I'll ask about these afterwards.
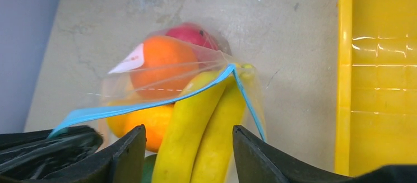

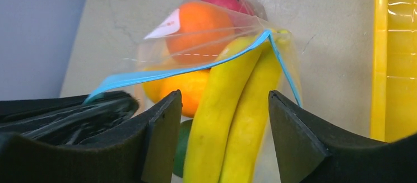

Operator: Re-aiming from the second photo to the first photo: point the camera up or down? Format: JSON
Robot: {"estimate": "up"}
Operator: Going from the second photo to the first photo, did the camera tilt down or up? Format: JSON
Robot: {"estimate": "up"}
